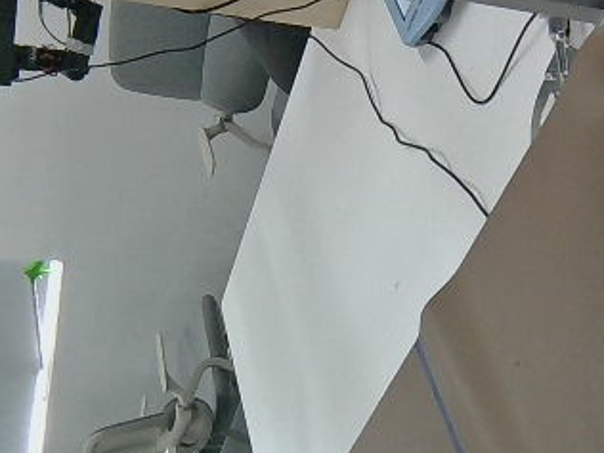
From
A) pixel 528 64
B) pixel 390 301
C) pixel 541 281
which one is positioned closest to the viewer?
pixel 541 281

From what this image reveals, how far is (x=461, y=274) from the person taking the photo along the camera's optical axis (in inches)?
29.30

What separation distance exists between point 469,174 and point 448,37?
6.49 inches

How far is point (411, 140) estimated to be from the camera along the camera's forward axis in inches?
42.08

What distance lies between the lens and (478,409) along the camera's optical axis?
717 millimetres

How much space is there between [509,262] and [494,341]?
0.067 m

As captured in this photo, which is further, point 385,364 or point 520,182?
point 385,364

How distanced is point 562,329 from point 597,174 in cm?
11.4

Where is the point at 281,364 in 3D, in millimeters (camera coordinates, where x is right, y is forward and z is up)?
(-33, 1468, -229)

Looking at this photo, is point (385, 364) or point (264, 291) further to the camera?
point (264, 291)

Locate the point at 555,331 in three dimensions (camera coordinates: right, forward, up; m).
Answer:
(0.184, 0.626, -0.076)

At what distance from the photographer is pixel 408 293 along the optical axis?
1.065 meters

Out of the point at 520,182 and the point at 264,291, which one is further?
the point at 264,291

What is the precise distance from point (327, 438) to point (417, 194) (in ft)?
1.408

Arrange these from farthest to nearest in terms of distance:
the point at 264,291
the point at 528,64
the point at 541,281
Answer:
1. the point at 264,291
2. the point at 528,64
3. the point at 541,281

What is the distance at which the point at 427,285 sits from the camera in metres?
1.020

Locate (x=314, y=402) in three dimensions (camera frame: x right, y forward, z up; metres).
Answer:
(0.019, 1.328, -0.266)

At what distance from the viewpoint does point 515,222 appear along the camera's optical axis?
2.220 ft

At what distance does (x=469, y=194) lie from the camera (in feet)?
3.088

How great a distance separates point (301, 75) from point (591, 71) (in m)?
0.863

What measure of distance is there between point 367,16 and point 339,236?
0.304 metres

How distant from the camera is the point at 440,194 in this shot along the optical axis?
999 millimetres

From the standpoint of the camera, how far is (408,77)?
1083 mm
